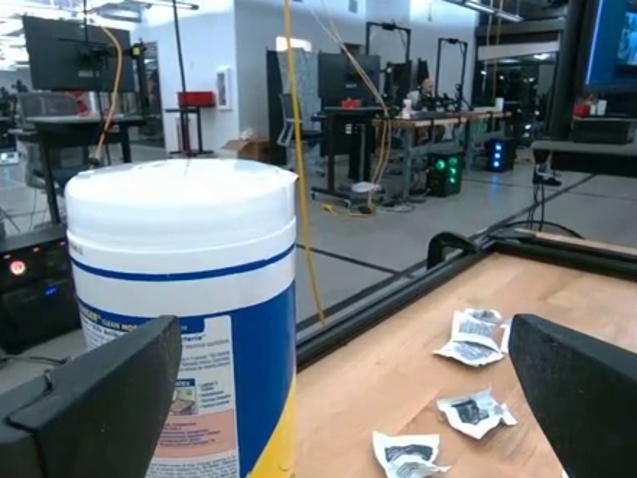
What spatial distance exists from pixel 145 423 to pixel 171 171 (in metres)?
0.155

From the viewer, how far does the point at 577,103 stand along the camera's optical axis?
106.9cm

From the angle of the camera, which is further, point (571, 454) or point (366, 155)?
point (366, 155)

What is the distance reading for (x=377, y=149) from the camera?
189.87 inches

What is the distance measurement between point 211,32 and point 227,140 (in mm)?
1317

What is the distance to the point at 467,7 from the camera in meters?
5.578

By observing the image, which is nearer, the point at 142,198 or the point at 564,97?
the point at 142,198

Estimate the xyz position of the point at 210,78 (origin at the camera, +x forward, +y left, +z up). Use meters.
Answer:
(5.899, 1.377, 2.029)

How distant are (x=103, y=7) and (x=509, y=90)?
468.4 cm

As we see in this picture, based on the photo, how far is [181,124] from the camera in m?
5.702

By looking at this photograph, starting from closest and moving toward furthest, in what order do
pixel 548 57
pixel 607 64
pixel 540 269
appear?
pixel 540 269
pixel 607 64
pixel 548 57

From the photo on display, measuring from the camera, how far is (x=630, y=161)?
1009 mm

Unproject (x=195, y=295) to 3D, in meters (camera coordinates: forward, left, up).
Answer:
(0.181, 0.048, -0.022)

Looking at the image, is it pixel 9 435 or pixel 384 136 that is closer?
pixel 9 435

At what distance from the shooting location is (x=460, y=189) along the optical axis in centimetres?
519.5

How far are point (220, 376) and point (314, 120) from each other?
4543 millimetres

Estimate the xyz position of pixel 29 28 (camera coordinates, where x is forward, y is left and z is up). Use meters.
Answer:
(1.928, 1.222, 0.892)

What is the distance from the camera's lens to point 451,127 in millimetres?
5428

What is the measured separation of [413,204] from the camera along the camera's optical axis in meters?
4.680

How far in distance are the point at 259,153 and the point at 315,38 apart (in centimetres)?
155.0

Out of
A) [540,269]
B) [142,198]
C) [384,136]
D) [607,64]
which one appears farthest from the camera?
[384,136]

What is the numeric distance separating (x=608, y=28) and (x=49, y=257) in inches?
84.23

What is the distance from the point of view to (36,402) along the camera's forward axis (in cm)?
6.4
